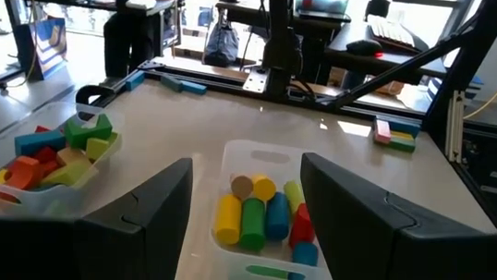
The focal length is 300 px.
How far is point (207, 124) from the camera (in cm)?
63.4
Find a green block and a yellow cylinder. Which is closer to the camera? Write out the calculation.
Green block: pixel (78, 133), depth: about 42.5 cm
Yellow cylinder: pixel (227, 224), depth: about 36.8 cm
Compare the depths: 36.8 < 42.5
Answer: yellow cylinder
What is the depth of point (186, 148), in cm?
55.4
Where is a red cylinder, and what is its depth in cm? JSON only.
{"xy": [301, 233], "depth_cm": 35.6}
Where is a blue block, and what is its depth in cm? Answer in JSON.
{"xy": [30, 142], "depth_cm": 41.1}
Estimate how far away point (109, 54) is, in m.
2.584
